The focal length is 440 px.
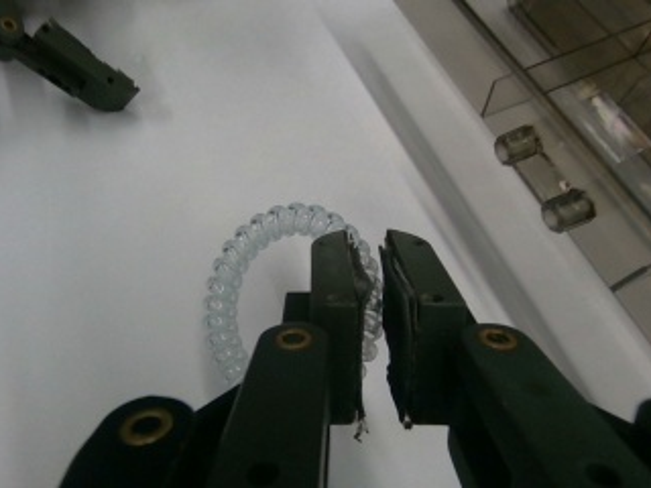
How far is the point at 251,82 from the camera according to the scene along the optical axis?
8.21 inches

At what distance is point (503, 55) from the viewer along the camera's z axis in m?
0.214

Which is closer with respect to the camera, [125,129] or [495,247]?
[495,247]

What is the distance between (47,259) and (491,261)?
16.9cm

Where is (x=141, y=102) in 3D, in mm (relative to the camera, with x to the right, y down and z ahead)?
(-84, -65, 203)

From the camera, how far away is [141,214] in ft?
0.582

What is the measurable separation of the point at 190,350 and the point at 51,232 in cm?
7.6

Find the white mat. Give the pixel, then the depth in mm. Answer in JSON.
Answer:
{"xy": [51, 306], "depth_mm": 161}

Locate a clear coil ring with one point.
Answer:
(239,275)

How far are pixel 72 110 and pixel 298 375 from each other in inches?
7.60

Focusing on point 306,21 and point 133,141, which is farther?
point 306,21

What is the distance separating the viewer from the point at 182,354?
0.153 m

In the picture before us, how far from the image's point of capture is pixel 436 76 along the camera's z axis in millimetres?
209

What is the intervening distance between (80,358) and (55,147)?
0.096 m

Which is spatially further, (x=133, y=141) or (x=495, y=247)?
(x=133, y=141)

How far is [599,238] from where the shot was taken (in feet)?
0.561

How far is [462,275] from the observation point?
0.165m

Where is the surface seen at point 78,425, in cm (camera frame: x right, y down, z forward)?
(-8.0, 5.9, 14.3)

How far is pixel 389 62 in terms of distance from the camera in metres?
0.213
